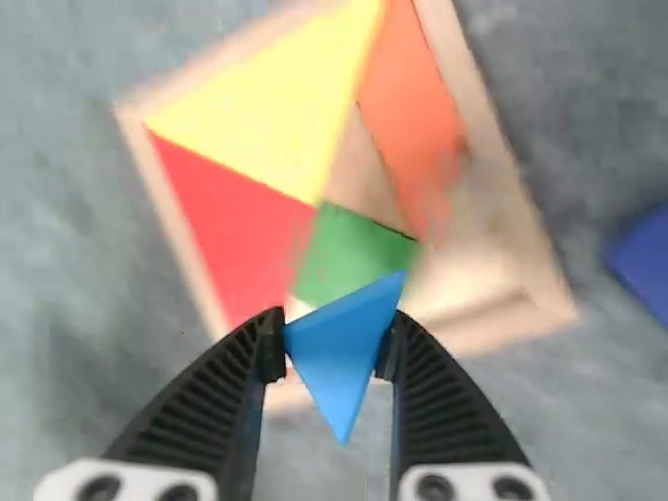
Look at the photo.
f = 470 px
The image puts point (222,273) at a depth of 6.8 inches.
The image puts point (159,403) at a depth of 3.5 inches.
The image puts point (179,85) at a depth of 6.6 inches.
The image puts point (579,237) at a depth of 5.7 inches.
